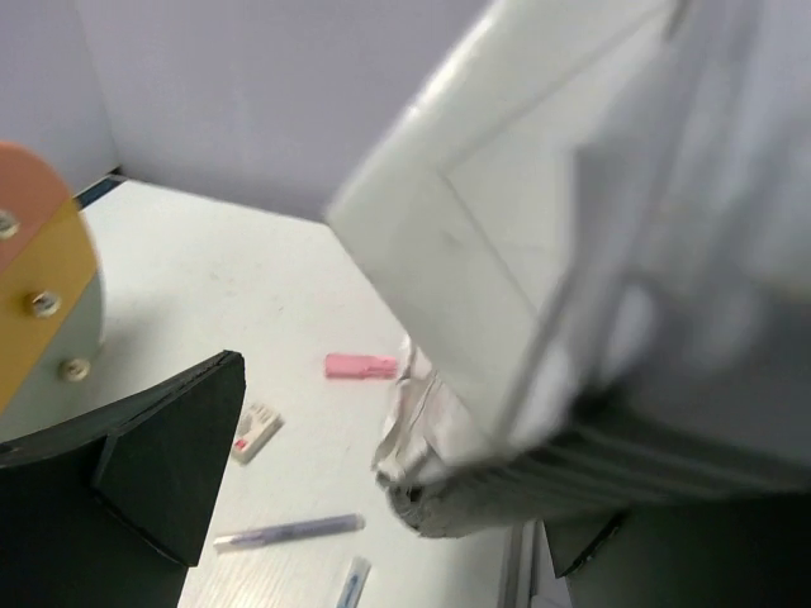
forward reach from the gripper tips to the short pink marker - 21cm
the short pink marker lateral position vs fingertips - 6cm left
